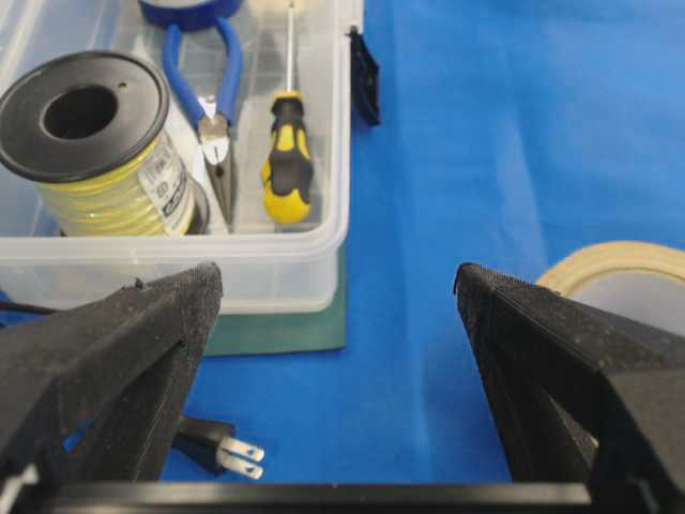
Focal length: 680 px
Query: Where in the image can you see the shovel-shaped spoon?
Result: can't see any shovel-shaped spoon
Query: In this picture, how far from the camera is the box at (269, 262)? In millimeters, please.
Result: 288 mm
